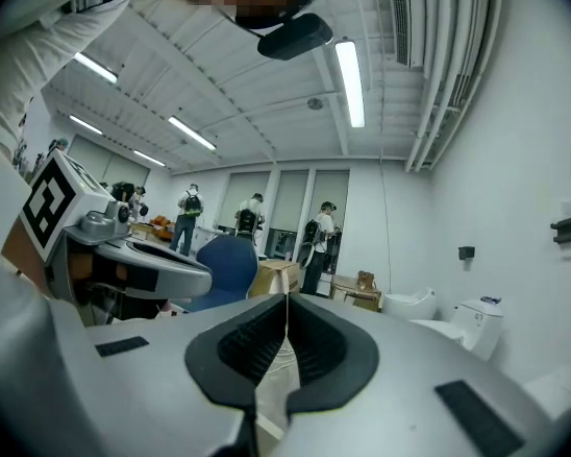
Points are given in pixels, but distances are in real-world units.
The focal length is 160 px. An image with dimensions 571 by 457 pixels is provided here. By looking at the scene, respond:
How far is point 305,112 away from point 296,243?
2.541 m

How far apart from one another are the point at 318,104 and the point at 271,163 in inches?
96.62

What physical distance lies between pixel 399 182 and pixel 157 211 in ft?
25.796

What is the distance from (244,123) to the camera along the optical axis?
2651 mm

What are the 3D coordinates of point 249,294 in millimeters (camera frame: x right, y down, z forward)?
(-287, 531, 1211)

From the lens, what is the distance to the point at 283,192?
12.531 ft

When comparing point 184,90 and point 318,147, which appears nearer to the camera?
point 184,90

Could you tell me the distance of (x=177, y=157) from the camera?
468.3 cm

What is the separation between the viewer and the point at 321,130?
263.8 centimetres

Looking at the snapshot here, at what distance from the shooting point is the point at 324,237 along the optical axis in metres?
2.616

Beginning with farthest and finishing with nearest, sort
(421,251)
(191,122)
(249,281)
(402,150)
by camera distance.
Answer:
(191,122)
(402,150)
(421,251)
(249,281)

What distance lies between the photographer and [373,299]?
1.417 m

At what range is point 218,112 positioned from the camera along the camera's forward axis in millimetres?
2487

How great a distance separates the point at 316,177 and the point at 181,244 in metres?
3.500

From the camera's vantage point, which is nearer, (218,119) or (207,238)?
(218,119)

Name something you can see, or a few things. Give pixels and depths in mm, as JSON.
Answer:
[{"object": "blue chair", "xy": [224, 266], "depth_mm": 1140}]

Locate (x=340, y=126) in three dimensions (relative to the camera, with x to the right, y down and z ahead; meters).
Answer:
(0.906, -1.672, 2.223)

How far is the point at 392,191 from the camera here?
259.2 centimetres
